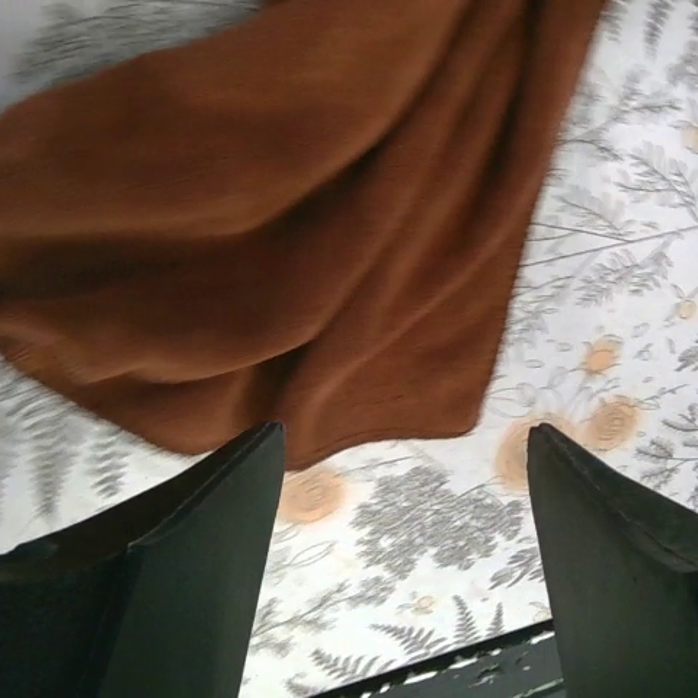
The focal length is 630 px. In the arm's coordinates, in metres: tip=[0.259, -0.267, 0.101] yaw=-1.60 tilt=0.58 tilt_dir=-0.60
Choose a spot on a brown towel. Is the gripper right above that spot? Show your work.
Brown towel: at (218, 233)
Going straight down, the gripper lands at: (335, 334)
Error right in the picture ≈ -0.034 m
Error up in the picture ≈ 0.036 m
Picture right, in the arm's axes = (cos(yaw), sin(yaw)) = (cos(-1.60), sin(-1.60)) = (-0.029, -1.000)
Picture up, in the arm's axes = (-sin(yaw), cos(yaw)) = (1.000, -0.029)
Move = error right × picture right + error up × picture up = -0.034 × (-0.029, -1.000) + 0.036 × (1.000, -0.029) = (0.037, 0.033) m
New position = tip + move = (0.259, -0.267) + (0.037, 0.033) = (0.296, -0.234) m
Distance to move = √(0.037² + 0.033²) = 0.050 m
Lined up (within 0.02 m)? 0.050 ≥ 0.02, so no
